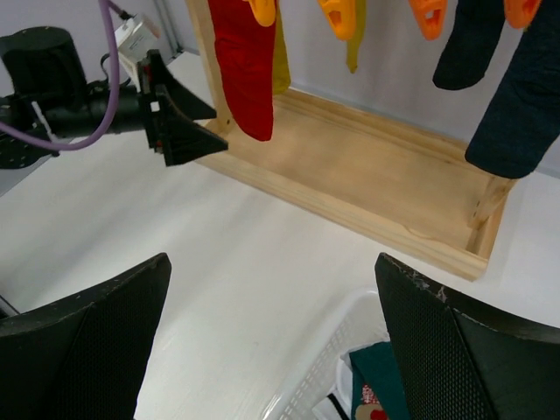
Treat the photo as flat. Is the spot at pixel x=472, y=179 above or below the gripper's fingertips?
In the photo, the spot at pixel x=472, y=179 is above the gripper's fingertips.
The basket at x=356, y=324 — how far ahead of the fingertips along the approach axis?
The approach depth from the fingertips to the basket at x=356, y=324 is about 0.094 m.
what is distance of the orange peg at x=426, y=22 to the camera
Along the camera's viewing axis, the orange peg at x=426, y=22 is 0.214 m out.
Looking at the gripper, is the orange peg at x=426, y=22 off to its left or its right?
To center on the orange peg at x=426, y=22, the arm must translate right.
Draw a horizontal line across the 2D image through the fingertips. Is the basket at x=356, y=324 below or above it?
In the 2D image, the basket at x=356, y=324 is below the fingertips.
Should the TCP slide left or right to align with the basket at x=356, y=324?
To center on the basket at x=356, y=324, the arm must translate right.
